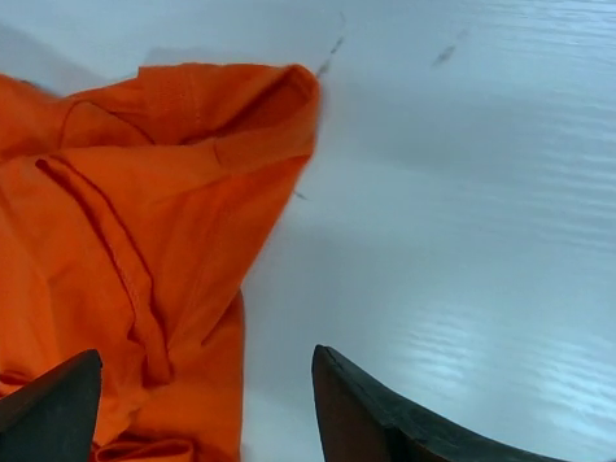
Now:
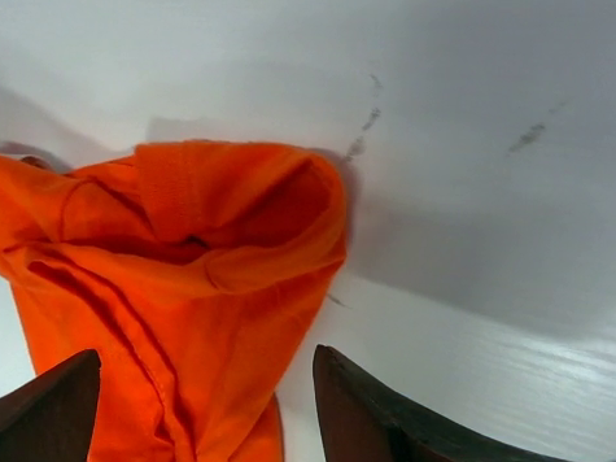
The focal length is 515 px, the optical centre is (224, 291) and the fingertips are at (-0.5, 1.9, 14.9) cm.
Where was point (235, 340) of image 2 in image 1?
[213, 234]
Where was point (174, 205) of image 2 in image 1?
[176, 111]
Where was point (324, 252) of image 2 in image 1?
[303, 139]
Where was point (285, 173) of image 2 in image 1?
[274, 80]
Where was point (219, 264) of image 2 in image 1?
[225, 141]
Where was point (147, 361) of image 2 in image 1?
[125, 268]
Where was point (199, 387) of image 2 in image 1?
[174, 285]
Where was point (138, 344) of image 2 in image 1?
[118, 251]
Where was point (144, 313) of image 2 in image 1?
[127, 220]
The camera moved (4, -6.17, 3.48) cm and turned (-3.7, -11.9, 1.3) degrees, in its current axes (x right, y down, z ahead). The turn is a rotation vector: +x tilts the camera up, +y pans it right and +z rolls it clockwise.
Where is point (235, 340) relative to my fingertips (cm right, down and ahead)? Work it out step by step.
In image 1: (213, 234)
Lens distortion: small
Without the rotation = (213, 234) rotated by (3.7, 11.9, -1.3) degrees = (320, 198)
Parallax in y = 198 − 340 = -142 px
Pixels from centre = 198 − 291 = -93 px
Depth = (focal length × move down − pixels from centre × move ahead) ÷ parallax = (515 × (-6.17) − (-93) × 3.48) ÷ (-142) = (-3177.55 − (-323.64)) ÷ (-142) = -2853.91 ÷ (-142) = 20.1 cm
Right of the camera = (x − centre x) × depth ÷ focal length = (235 − 224) × 20.1 ÷ 515 = 0.4 cm
Down from the camera = (y − centre y) × depth ÷ focal length = (340 − 291) × 20.1 ÷ 515 = 1.9 cm
From the fingertips = (right, down, depth) − fingertips = (0.4, 1.9, 20.1) − (-0.5, 1.9, 14.9) = (0.9, 0.0, 5.2) cm
Between the fingers? no
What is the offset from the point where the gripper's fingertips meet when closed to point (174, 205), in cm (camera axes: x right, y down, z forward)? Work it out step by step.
In image 1: (176, 111)
Lens distortion: small
Without the rotation = (176, 111) rotated by (3.7, 11.9, -1.3) degrees = (279, 72)
Parallax in y = 72 − 205 = -133 px
Pixels from centre = 72 − 291 = -219 px
Depth = (focal length × move down − pixels from centre × move ahead) ÷ parallax = (515 × (-6.17) − (-219) × 3.48) ÷ (-133) = (-3177.55 − (-762.12)) ÷ (-133) = -2415.43 ÷ (-133) = 18.2 cm
Right of the camera = (x − centre x) × depth ÷ focal length = (174 − 224) × 18.2 ÷ 515 = -1.8 cm
Down from the camera = (y − centre y) × depth ÷ focal length = (205 − 291) × 18.2 ÷ 515 = -3.0 cm
From the fingertips = (right, down, depth) − fingertips = (-1.8, -3.0, 18.2) − (-0.5, 1.9, 14.9) = (-1.3, -4.9, 3.3) cm
Between the fingers? no
